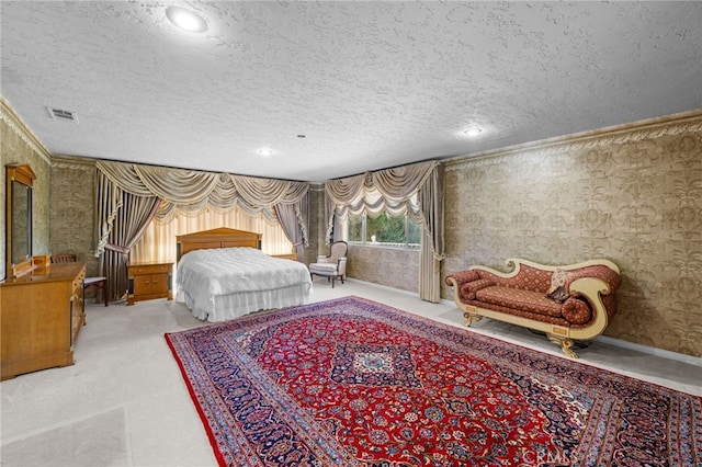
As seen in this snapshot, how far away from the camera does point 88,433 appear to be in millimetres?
1938

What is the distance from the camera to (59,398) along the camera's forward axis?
2.34 metres

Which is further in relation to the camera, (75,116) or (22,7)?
(75,116)

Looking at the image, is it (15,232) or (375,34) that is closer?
(375,34)

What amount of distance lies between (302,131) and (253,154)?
1452 millimetres

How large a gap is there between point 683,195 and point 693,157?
39cm

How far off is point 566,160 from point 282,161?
14.1 feet

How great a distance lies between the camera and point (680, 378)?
2695 millimetres

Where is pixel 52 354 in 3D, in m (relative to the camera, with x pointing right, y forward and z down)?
(-2.86, 2.80, 1.16)

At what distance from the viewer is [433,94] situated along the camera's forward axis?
258cm

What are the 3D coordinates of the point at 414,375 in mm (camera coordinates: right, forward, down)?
(582, 2703, 1310)

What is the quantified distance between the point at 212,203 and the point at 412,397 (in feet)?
18.1

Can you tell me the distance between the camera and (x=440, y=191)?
5137 mm

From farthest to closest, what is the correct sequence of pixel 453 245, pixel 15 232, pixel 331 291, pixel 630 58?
pixel 331 291 → pixel 453 245 → pixel 15 232 → pixel 630 58

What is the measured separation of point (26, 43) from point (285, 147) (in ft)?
8.76

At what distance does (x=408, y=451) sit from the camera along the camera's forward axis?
1805mm

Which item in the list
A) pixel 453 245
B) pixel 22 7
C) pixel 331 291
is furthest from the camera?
pixel 331 291

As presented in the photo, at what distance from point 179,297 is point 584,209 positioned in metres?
6.41

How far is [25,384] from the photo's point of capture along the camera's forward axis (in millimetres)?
2535

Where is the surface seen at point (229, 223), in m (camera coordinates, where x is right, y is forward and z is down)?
(-2.71, 6.56, -0.23)

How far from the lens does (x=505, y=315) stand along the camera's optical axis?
3.71 metres

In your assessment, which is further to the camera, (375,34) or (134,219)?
(134,219)

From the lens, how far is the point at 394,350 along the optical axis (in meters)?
3.23
